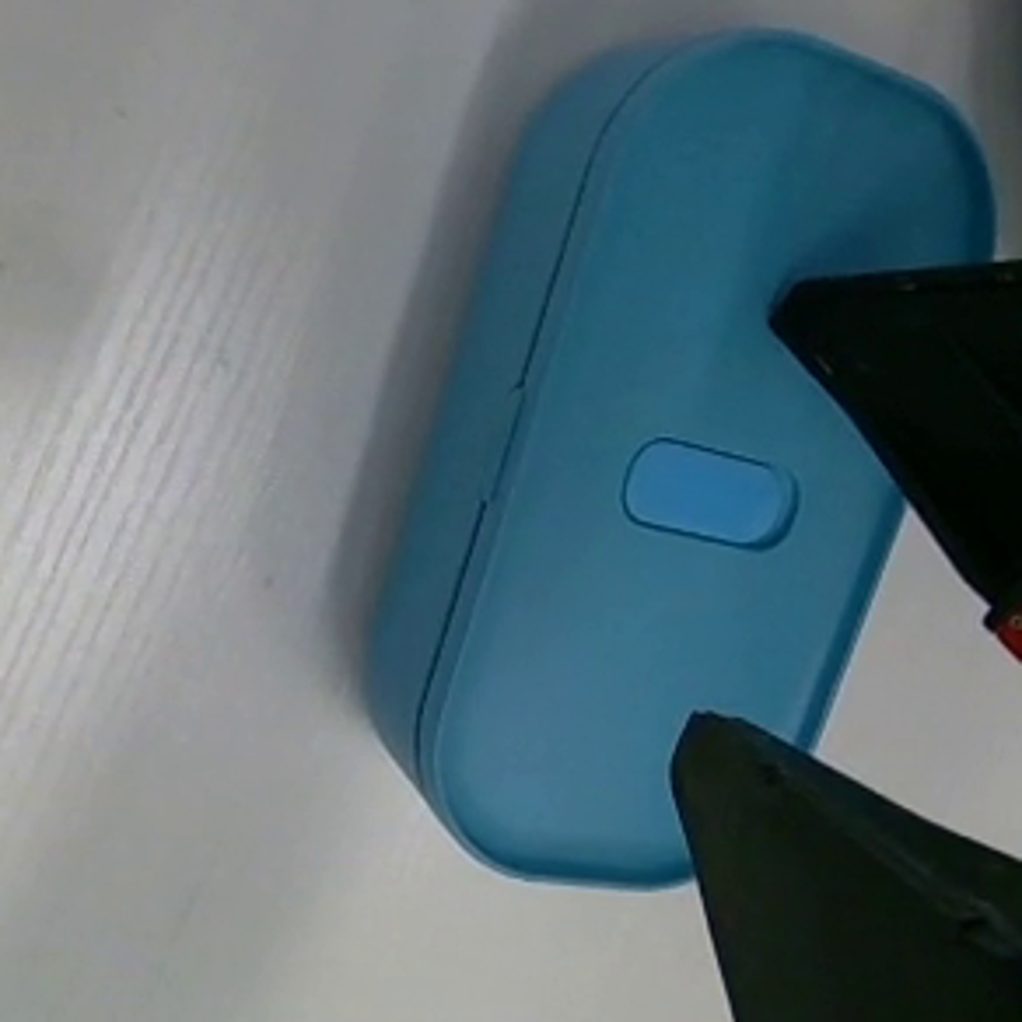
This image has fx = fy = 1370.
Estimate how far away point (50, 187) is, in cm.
27.9
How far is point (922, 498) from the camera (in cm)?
25.8
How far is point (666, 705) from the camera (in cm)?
30.8
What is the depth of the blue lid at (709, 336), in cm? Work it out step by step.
Actual size: about 18.5 cm
Edge pixels: (526, 874), (811, 39)
Apparent size = sqrt((811 - 526)^2 + (874 - 39)^2) = 882 px
Distance from the camera = focal length * actual size / apparent size = 1370 * 18.5 / 882 = 28.7 cm
